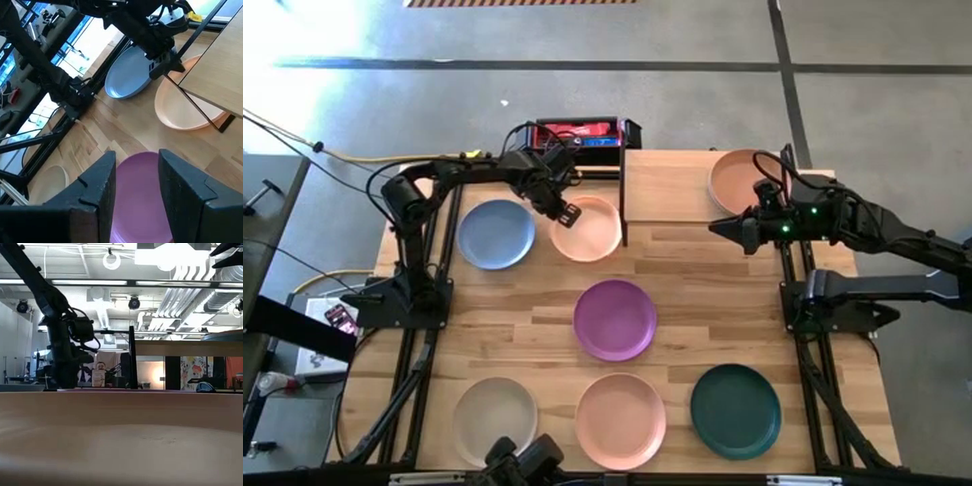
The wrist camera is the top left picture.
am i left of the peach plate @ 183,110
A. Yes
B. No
A

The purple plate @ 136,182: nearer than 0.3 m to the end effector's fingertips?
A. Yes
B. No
B

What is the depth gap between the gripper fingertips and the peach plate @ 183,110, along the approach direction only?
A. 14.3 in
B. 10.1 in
A

